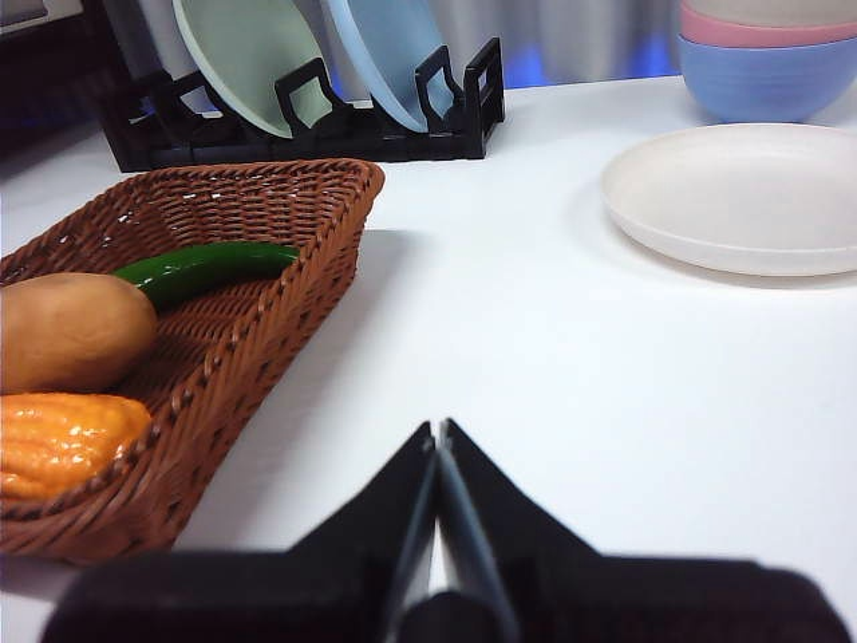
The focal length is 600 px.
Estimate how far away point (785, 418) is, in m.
0.26
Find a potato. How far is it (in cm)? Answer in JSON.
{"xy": [67, 328], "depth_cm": 27.0}
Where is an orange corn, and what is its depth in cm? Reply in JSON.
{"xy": [60, 444], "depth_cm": 22.5}
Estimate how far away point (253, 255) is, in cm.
37.7
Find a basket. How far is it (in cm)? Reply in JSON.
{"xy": [288, 235], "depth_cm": 42.4}
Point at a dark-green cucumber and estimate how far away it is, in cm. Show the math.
Location: (202, 268)
Opposite edges: (202, 246), (214, 290)
Span in pixels = sqrt((214 - 202)^2 + (290 - 246)^2) = 46 px
Physical span: about 2.8 cm
Depth = focal length * physical span / span in pixels = 600 * 2.8 / 46 = 36.5 cm
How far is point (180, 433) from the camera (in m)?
0.22
